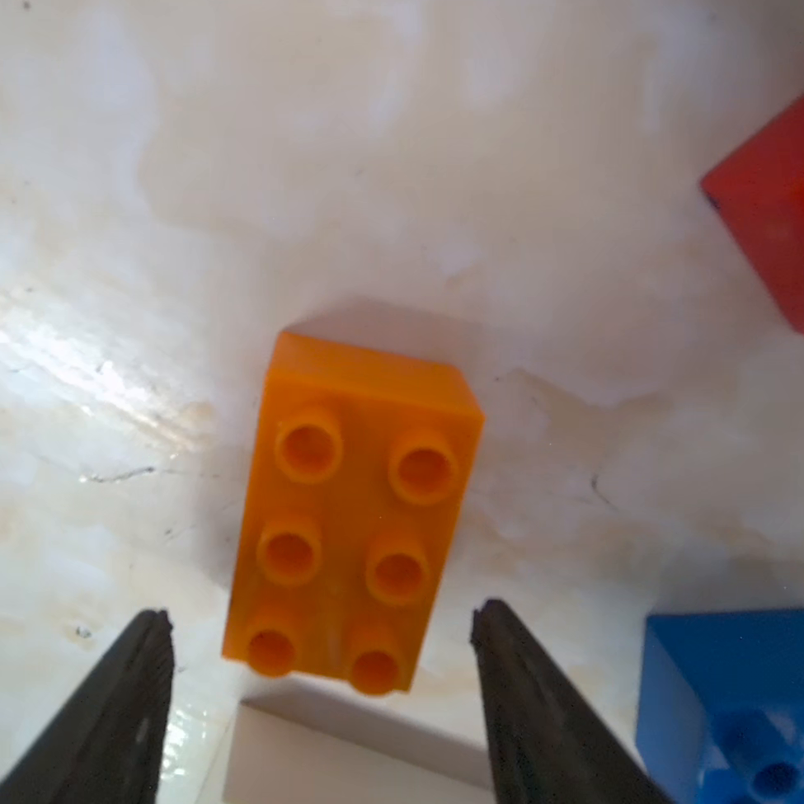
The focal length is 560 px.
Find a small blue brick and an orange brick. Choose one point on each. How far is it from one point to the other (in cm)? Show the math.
Small blue brick: pixel (773, 718), depth ≈ 9.0 cm
Orange brick: pixel (371, 422), depth ≈ 8.0 cm
Gap in the image plane ≈ 8.1 cm
Depth gap = 9.0 − 8.0 = 1.0 cm
Distance = √(gap in the image plane² + depth gap²) = √(8.1² + 1.0²) = 8.2 cm
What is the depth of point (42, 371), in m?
0.099
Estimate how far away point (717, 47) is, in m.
0.084
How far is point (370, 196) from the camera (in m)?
0.090
